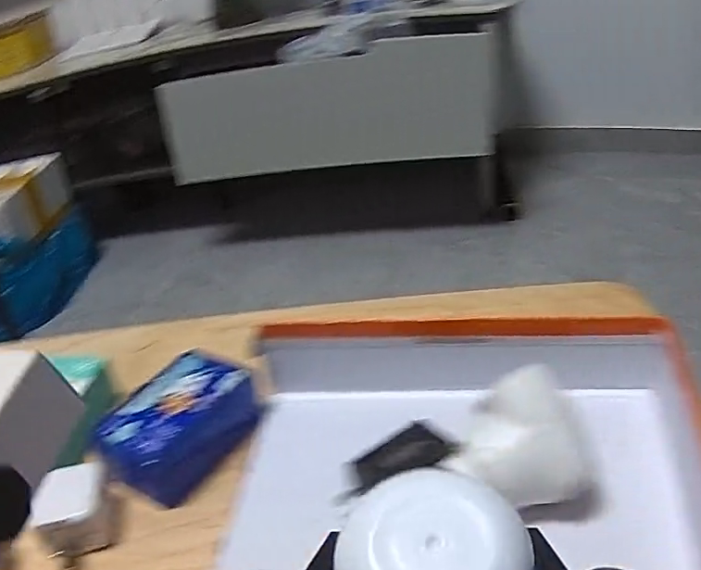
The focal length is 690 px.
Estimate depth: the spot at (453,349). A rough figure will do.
38 cm

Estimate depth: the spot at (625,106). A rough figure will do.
166 cm

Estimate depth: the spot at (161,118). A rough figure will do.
147 cm

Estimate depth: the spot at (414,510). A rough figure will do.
10 cm

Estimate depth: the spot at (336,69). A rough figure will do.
122 cm

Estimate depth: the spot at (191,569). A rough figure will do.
31 cm

